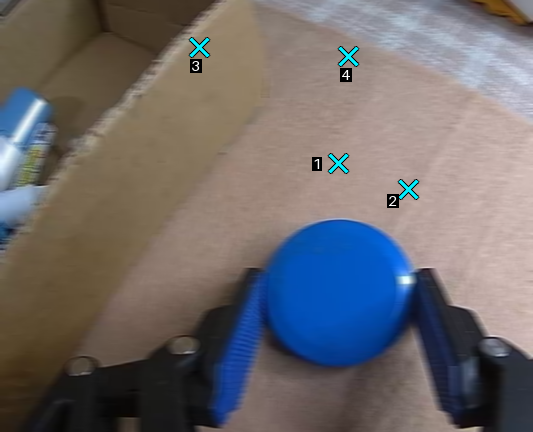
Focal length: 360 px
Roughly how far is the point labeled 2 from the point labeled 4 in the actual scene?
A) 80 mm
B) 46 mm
A
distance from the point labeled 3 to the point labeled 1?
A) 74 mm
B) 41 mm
A
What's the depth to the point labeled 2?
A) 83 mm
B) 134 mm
B
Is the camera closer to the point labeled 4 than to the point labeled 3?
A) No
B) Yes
A
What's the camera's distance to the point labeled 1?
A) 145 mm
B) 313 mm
A
